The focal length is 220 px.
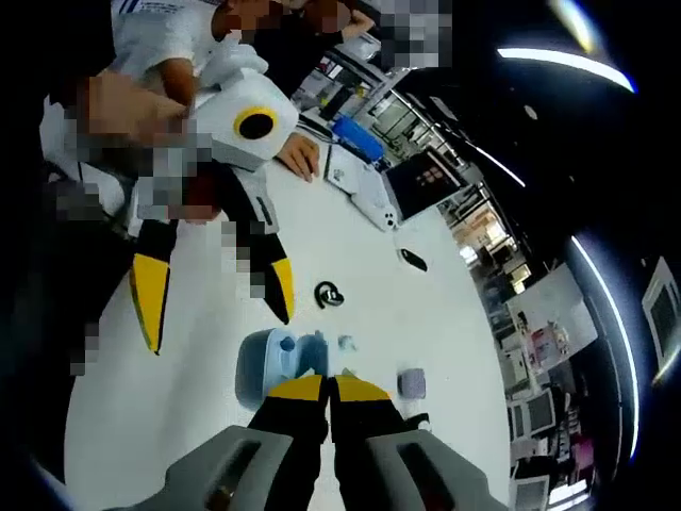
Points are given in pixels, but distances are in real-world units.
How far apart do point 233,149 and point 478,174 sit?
21.307 feet

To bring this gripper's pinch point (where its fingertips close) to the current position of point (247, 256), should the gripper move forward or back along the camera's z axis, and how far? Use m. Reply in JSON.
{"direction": "forward", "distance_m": 0.036}

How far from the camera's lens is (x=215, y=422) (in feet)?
0.465

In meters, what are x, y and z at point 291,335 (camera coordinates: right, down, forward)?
(-0.023, 0.037, 0.121)

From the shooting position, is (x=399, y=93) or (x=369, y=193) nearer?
(x=369, y=193)

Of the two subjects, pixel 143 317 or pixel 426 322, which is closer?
pixel 143 317

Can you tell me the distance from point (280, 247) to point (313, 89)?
2.114 meters

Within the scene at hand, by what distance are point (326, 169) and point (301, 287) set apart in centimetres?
39.9

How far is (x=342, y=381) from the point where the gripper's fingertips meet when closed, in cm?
2.8

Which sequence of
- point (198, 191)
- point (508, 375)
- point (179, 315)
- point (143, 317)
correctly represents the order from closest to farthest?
point (143, 317)
point (198, 191)
point (179, 315)
point (508, 375)

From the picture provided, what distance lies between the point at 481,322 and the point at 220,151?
1.033m

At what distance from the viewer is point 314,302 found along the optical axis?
0.293 meters

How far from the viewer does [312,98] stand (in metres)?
1.506

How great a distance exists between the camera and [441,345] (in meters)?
0.453

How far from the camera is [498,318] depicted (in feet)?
10.292

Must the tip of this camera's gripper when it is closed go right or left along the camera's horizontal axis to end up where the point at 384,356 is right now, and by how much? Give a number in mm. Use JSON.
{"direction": "right", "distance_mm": 69}

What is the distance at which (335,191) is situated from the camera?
523 mm

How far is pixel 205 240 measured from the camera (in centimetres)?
23.5

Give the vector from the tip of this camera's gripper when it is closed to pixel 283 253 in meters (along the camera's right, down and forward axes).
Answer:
(-0.049, -0.067, 0.044)

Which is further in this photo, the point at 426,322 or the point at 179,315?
the point at 426,322

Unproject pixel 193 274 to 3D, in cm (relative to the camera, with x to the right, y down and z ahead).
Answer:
(-14.7, 0.5, 20.5)

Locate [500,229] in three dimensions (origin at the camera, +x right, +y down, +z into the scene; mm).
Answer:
(4327, -1032, 4530)

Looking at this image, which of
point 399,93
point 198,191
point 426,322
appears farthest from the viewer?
point 399,93

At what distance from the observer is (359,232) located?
479 mm

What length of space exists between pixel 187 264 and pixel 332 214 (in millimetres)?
306

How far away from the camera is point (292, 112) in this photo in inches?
4.77

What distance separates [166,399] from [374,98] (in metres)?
2.150
